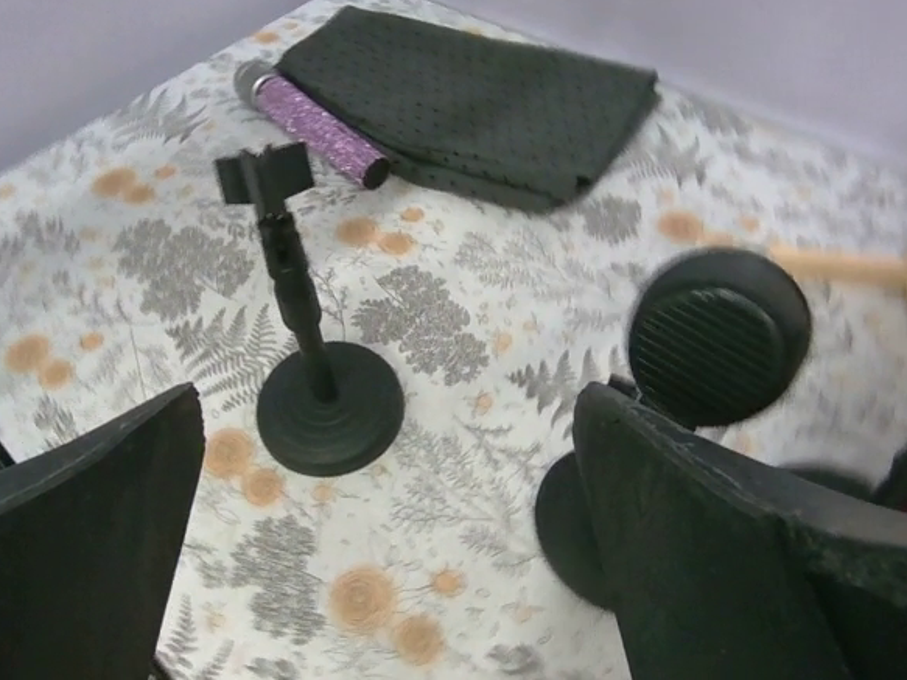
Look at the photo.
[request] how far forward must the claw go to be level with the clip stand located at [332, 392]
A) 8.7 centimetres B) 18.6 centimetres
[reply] B
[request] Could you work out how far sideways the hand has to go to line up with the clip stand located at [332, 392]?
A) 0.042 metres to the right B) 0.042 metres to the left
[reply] B
